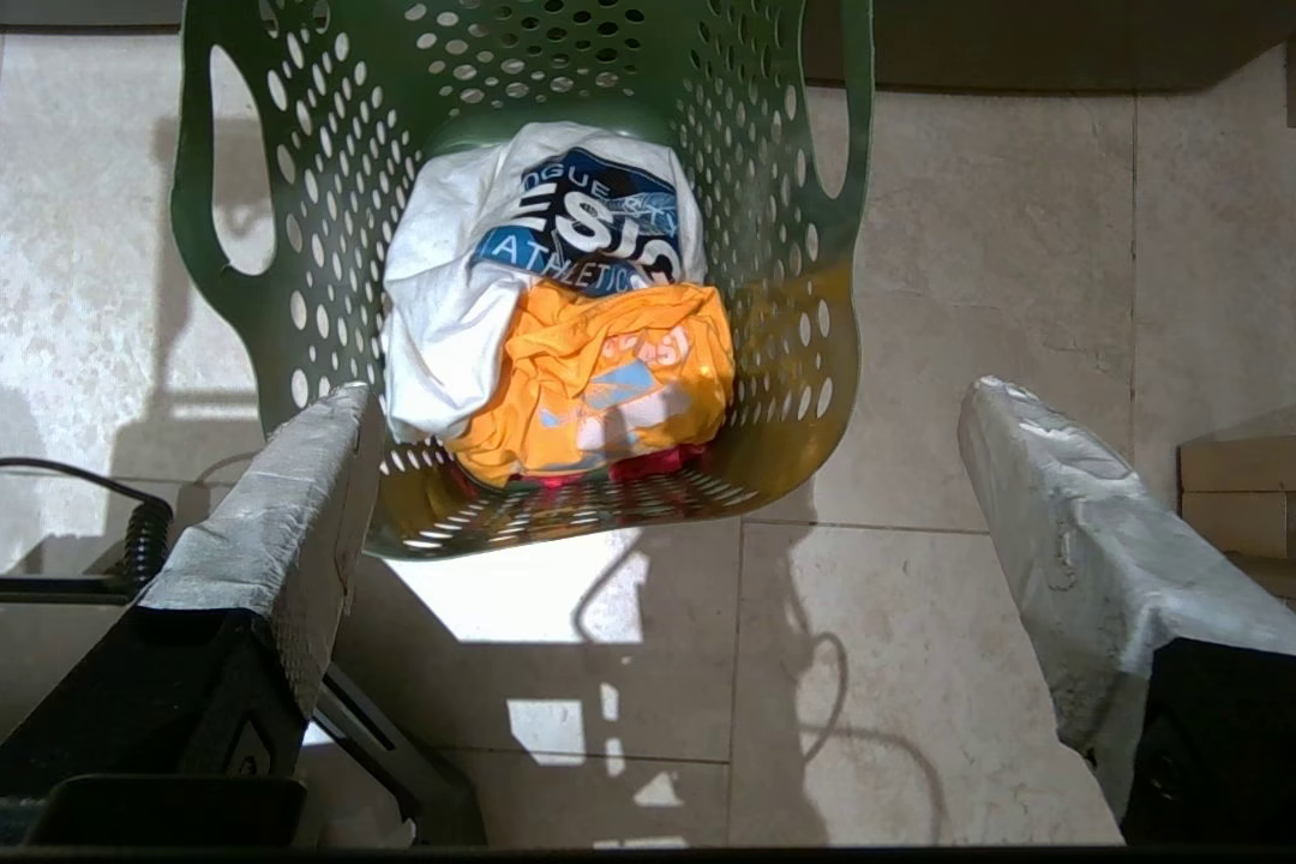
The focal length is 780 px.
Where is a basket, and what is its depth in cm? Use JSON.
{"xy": [395, 82], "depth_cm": 55.0}
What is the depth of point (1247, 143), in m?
0.666
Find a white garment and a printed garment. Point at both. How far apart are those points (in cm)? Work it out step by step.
White garment: pixel (561, 205), depth ≈ 48.7 cm
Printed garment: pixel (613, 391), depth ≈ 51.1 cm
Offset in the image plane ≈ 12.0 cm
Depth offset = 51.1 − 48.7 = 2.4 cm
Straight-line distance = √(offset in the image plane² + depth offset²) = √(12.0² + 2.4²) = 12.2 cm
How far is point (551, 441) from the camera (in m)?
0.531
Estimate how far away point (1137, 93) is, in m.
0.662
